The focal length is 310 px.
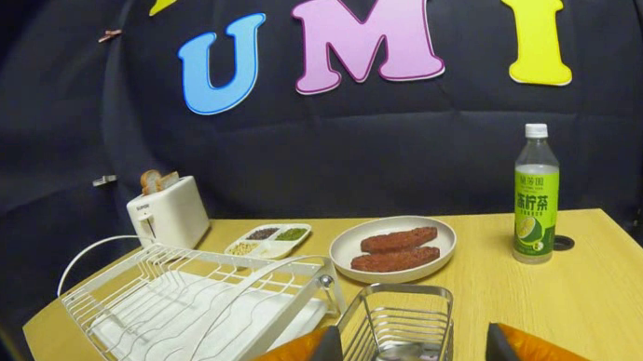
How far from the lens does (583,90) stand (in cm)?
47.6

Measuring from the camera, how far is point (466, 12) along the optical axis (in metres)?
0.536

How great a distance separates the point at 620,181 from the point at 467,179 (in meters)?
0.421

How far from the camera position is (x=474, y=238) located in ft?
1.451

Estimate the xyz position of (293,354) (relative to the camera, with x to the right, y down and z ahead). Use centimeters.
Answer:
(-1.8, 8.2, 11.1)

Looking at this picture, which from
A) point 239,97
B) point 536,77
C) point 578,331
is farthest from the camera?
point 239,97

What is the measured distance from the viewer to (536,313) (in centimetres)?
22.6

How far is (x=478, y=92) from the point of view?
570mm

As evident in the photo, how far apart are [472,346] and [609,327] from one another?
146mm

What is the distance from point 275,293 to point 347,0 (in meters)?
0.722

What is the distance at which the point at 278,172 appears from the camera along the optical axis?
30.96 inches

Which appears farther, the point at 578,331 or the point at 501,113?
the point at 501,113

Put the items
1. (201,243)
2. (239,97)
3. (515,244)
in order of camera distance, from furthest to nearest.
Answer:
(239,97)
(201,243)
(515,244)

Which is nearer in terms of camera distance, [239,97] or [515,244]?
[515,244]

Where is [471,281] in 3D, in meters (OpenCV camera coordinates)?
(0.181, 0.146, 0.327)

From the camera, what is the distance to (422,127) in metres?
0.629

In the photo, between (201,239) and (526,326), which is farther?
(201,239)

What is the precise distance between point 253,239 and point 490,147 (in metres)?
0.555

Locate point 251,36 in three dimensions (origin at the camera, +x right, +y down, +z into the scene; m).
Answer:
(-0.222, -0.440, 0.729)

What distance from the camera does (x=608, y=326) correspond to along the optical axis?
159 mm

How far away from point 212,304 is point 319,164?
0.447 meters

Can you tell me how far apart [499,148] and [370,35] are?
417mm

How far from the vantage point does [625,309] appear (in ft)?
0.538
